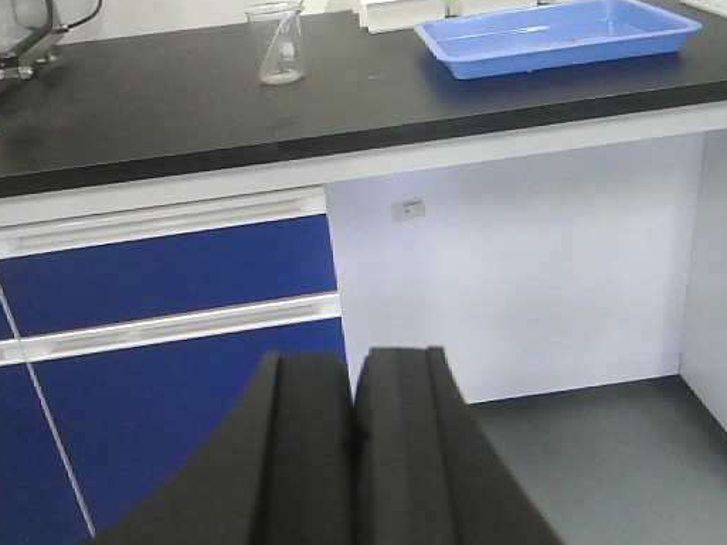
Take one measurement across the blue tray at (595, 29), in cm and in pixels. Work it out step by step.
Actual span ≈ 32.4 cm
Edges: (431, 51), (685, 18)
Span in the image = sqrt((685 - 431)^2 + (51 - 18)^2) = 256 px
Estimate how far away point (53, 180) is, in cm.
74.1
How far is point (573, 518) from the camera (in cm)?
115.7
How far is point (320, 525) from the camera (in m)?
0.08
